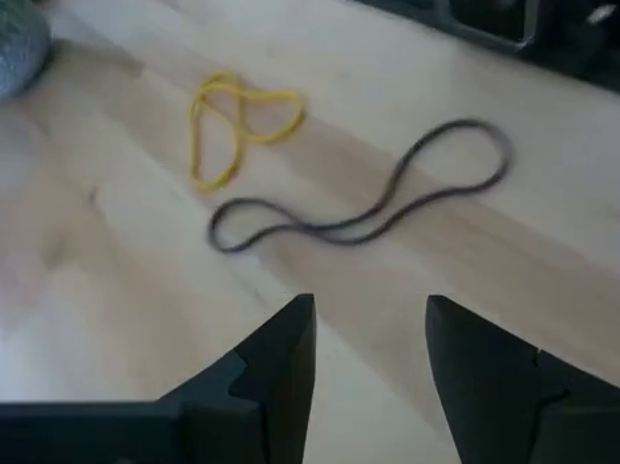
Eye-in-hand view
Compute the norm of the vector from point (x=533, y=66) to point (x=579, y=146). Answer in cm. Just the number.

4.4

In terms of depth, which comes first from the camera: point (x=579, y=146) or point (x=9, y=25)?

point (x=579, y=146)

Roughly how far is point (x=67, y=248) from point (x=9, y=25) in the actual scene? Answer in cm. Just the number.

18.1

